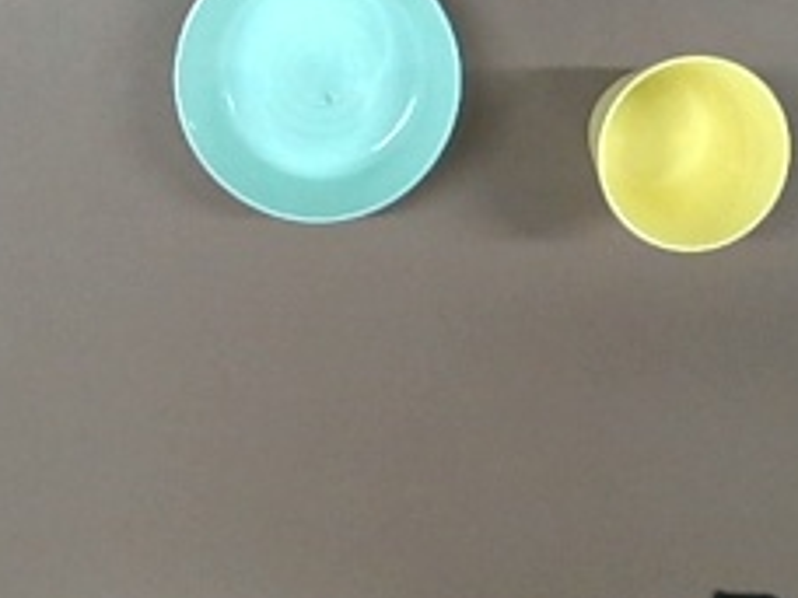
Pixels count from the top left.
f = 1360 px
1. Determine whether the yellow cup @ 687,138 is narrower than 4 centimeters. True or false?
false
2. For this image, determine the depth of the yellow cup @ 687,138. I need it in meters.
Its depth is about 0.587 meters.
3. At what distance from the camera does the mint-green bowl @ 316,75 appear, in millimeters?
It's 606 millimeters away.
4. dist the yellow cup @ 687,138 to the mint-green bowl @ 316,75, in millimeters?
Best guess: 165 millimeters.
